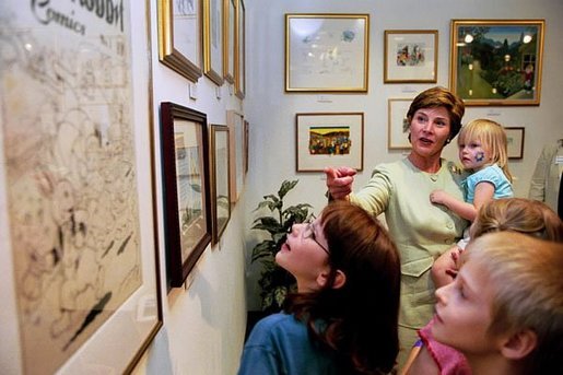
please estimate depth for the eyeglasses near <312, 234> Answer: 169.7 centimeters
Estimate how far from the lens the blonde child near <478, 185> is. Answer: 241.6 centimeters
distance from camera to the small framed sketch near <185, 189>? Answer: 172.2 centimeters
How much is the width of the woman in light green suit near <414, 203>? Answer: 44.8 centimeters
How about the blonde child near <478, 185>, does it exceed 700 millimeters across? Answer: nope
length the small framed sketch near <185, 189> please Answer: 45.7 centimeters
